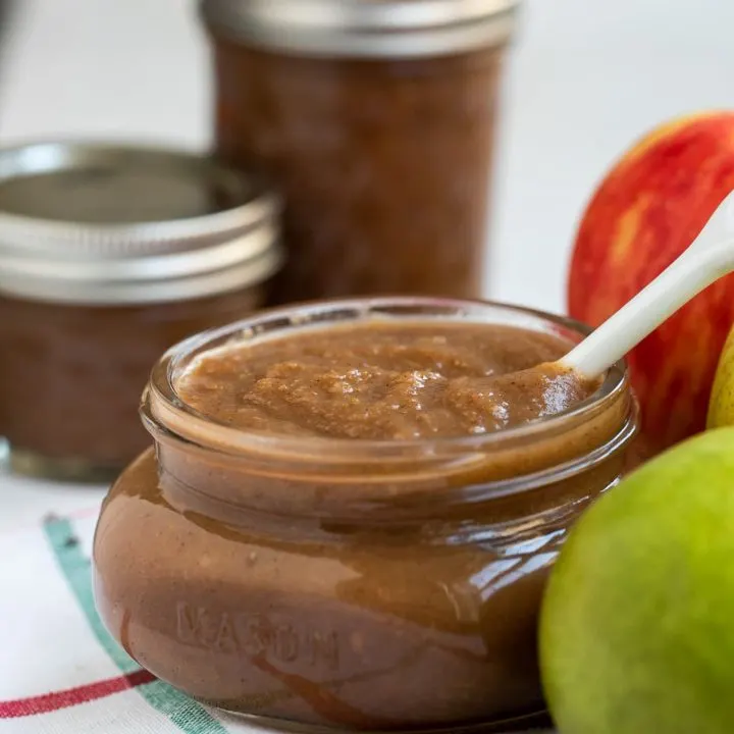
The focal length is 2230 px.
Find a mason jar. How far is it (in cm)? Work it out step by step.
Location: (350, 546)
Opposite edges: (97, 583), (619, 477)
Size in the image = √((619 - 97)² + (583 - 477)²) = 533 px
True size ≈ 8.7 cm
Distance from the camera = focal length × true size / size in the image = 2230 × 8.7 / 533 = 36.4 cm
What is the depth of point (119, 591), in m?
0.380
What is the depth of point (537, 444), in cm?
36.5
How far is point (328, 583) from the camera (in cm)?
35.7
